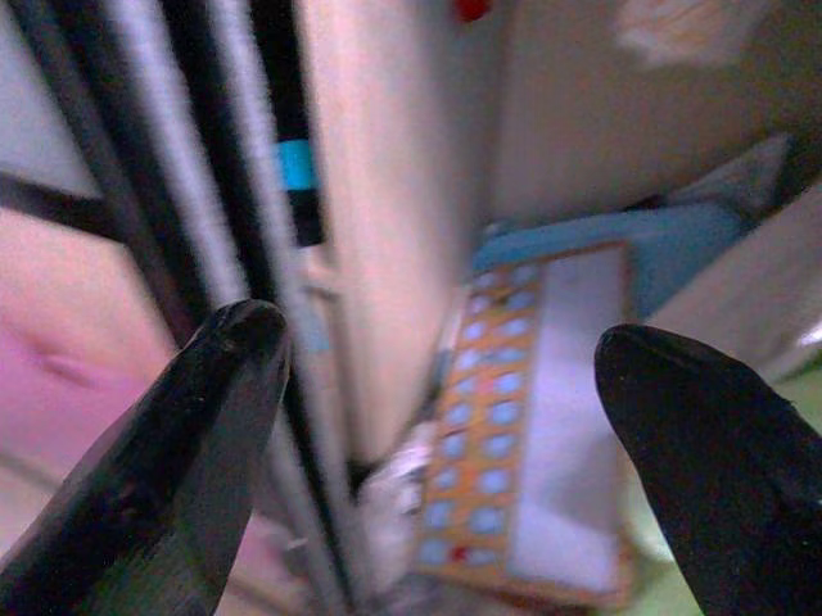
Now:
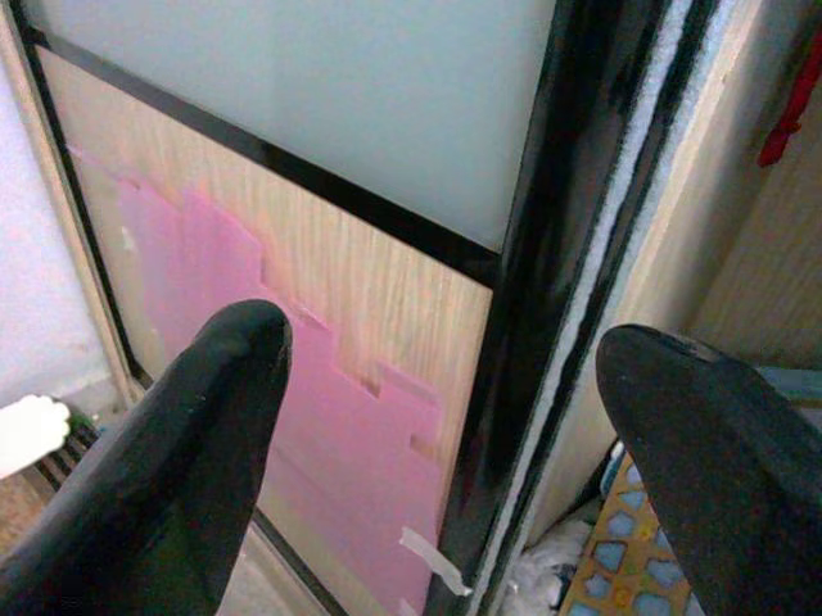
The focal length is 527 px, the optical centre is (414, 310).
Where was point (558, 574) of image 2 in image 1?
[413, 479]
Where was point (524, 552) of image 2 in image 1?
[378, 471]
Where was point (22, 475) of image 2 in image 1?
out of view
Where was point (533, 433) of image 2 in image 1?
hidden
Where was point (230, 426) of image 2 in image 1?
on the gripper
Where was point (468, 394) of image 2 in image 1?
hidden
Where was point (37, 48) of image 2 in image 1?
out of view
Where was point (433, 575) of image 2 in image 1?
[265, 539]
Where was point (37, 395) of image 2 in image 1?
out of view
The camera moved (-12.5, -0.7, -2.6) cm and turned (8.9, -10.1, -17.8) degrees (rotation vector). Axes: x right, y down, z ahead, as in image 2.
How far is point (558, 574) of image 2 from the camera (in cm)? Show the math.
Match in image 1: (413, 479)
Lens distortion: small
Corrected for the turn = (413, 479) rotated by (-8.9, 10.1, 17.8) degrees = (439, 581)
Shift in x = 439 - 558 = -119 px
Pixels from centre = 439 - 414 = 25 px
Depth = (focal length * move right - pixels from centre * move ahead) / shift = (527 * (-12.5) - 25 * (-2.6)) / (-119) = (-6587.5 - (-65)) / (-119) = -6522.5 / (-119) = 54.8 cm
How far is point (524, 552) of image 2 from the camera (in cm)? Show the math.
Match in image 1: (378, 471)
Lens distortion: small
Corrected for the turn = (378, 471) rotated by (-8.9, 10.1, 17.8) degrees = (407, 558)
Shift in x = 407 - 524 = -117 px
Pixels from centre = 407 - 414 = -7 px
Depth = (focal length * move right - pixels from centre * move ahead) / shift = (527 * (-12.5) - (-7) * (-2.6)) / (-117) = (-6587.5 - 18.2) / (-117) = -6605.7 / (-117) = 56.5 cm
